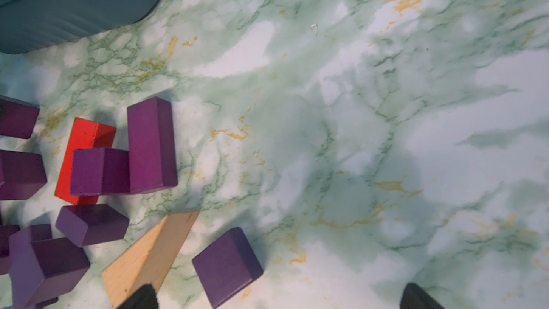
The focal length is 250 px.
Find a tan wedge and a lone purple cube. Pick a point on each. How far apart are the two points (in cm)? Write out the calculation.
Tan wedge: at (150, 258), depth ≈ 14.5 cm
Lone purple cube: at (227, 271), depth ≈ 14.0 cm
Gap across the image ≈ 4.5 cm
Depth gap = 14.5 - 14.0 = 0.5 cm
Total distance = √(gap across the image² + depth gap²) = √(4.5² + 0.5²) = 4.5 cm
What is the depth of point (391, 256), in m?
0.130
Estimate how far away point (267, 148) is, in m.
0.159
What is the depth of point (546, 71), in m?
0.120
